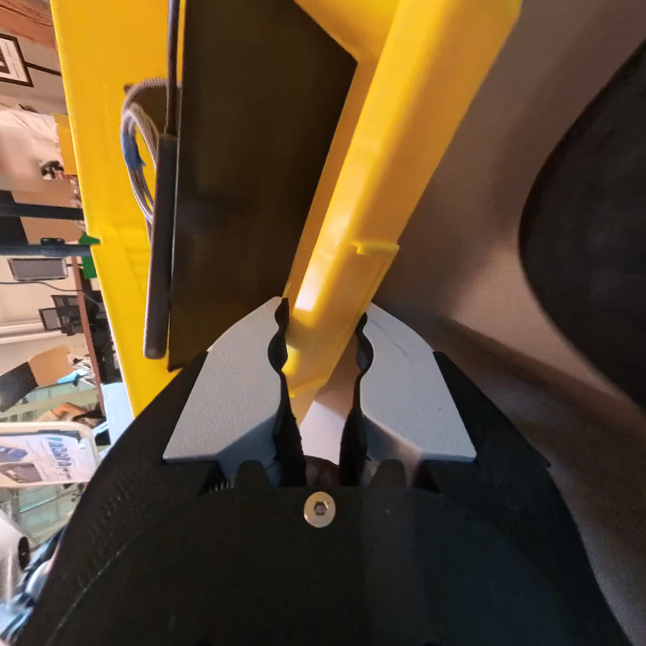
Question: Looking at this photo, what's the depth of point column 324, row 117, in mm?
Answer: ~133 millimeters

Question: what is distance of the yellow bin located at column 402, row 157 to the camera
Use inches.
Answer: ~3.0 inches

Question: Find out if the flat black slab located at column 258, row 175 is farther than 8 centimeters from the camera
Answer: yes

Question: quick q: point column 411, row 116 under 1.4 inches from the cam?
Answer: no

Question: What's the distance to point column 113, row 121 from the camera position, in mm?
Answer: ~234 millimeters

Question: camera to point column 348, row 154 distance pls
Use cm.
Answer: ~8.1 centimeters

